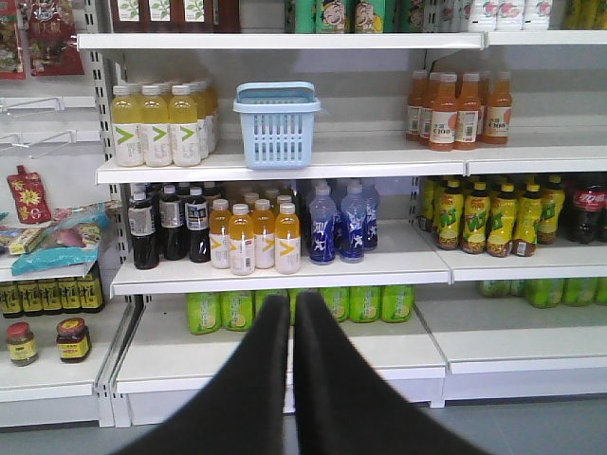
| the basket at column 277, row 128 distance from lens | 95.7 centimeters |
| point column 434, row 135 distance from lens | 125.6 centimeters |
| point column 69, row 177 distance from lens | 142.8 centimeters |
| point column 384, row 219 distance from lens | 147.2 centimeters |
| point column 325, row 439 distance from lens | 6.3 centimeters |
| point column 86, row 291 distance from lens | 150.7 centimeters |
